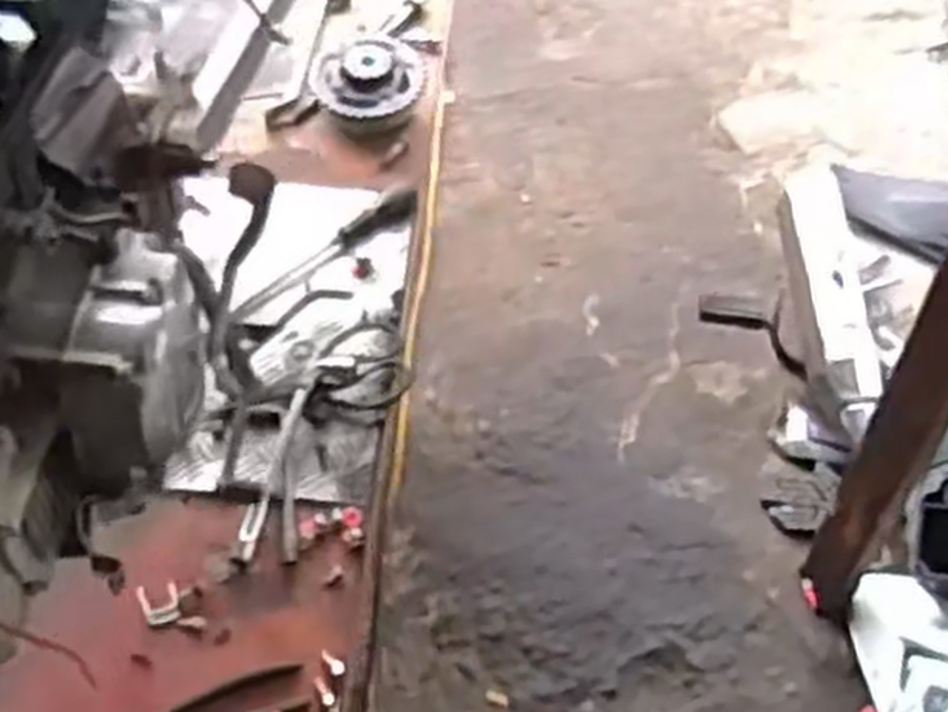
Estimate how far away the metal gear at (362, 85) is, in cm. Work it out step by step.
Edges: (312, 83), (426, 83)
Actual span ~ 13.7 cm
Apparent span = 426 - 312 = 114 px
Focal length ~ 1190 px
Distance from the camera = focal length * actual span / apparent span = 1190 * 13.7 / 114 = 143.0 cm
